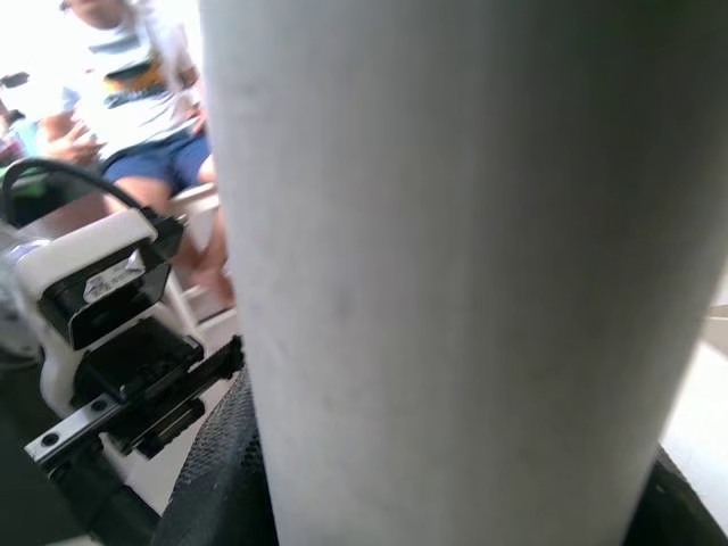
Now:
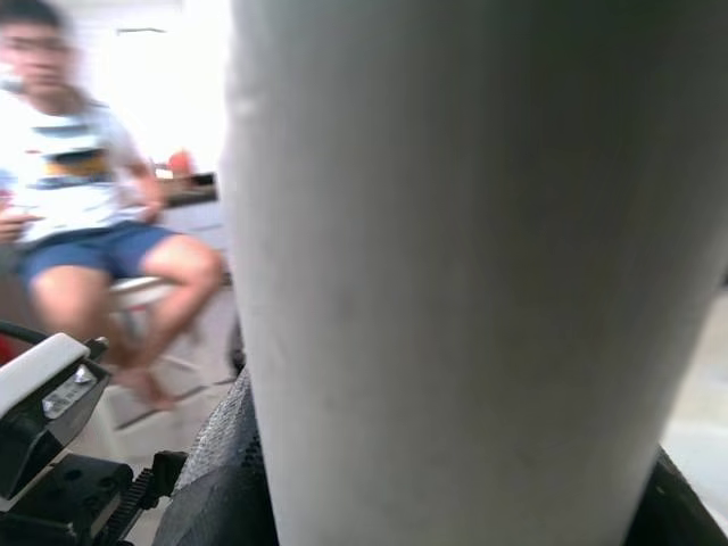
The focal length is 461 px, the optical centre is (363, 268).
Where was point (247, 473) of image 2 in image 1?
on the gripper
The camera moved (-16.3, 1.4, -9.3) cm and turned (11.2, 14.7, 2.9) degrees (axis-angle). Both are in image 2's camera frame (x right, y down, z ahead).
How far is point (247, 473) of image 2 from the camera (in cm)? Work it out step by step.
Same point in image 1: it moves with the camera, so can't triangulate
Depth by eye ≈ 6.3 cm
